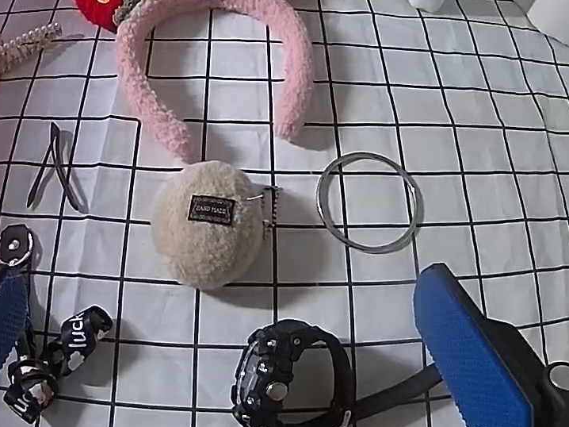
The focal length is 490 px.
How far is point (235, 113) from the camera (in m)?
0.359
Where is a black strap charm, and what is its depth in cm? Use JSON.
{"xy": [52, 359], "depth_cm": 25.5}
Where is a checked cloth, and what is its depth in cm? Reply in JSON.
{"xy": [496, 113], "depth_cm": 35.7}
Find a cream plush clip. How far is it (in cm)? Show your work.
Position in the image: (211, 232)
Opposite edges: (168, 272), (247, 177)
Size in pixels = √((247 - 168)² + (272 - 177)²) = 124 px
Real size ≈ 7.3 cm
Depth = focal length · real size / size in pixels = 490 · 7.3 / 124 = 28.8 cm
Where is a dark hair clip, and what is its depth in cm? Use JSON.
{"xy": [61, 166], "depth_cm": 33.5}
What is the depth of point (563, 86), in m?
0.375
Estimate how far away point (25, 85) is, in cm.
37.3
